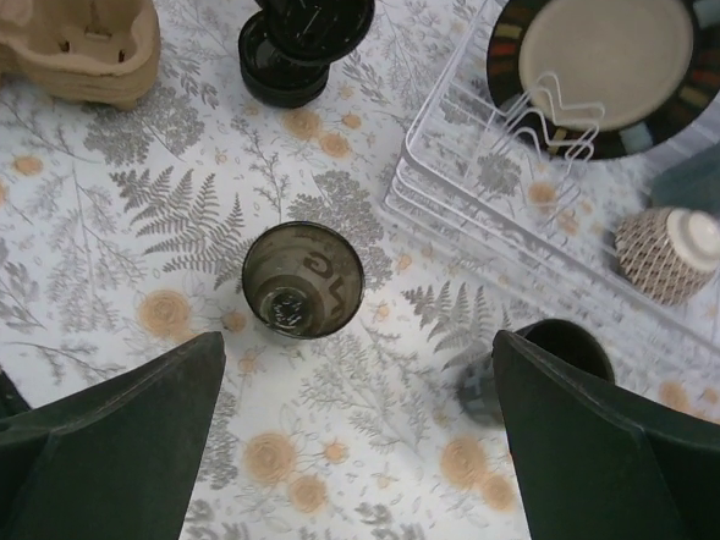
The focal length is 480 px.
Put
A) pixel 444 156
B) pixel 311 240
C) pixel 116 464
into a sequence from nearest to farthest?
pixel 116 464, pixel 311 240, pixel 444 156

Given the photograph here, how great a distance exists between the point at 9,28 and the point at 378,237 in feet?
1.133

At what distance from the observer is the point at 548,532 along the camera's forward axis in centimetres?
10.4

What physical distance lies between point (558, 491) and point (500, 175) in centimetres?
49.5

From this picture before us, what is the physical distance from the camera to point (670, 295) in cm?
51.3

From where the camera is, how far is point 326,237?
0.365m

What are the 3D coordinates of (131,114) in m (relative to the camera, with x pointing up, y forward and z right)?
(0.147, 0.453, -0.215)

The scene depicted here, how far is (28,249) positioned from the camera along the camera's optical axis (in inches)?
15.20

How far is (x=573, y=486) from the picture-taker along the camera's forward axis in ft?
0.301

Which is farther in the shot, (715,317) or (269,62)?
(715,317)

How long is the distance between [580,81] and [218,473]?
1.707 feet

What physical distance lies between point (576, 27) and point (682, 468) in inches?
20.68

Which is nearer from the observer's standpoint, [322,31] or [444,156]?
[322,31]

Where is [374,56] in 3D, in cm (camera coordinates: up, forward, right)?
(24.9, 56.3, 1.7)

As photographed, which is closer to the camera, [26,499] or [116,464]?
[26,499]

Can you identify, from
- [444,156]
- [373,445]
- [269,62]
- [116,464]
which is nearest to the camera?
[116,464]

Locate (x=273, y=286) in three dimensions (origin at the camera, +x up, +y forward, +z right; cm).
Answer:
(-1.5, 42.7, -7.7)

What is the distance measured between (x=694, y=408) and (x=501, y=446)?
248 millimetres

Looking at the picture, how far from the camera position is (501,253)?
51.6cm

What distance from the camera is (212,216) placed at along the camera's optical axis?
439mm

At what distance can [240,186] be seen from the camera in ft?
1.502

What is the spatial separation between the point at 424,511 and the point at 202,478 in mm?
185

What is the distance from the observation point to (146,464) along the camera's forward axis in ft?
0.316
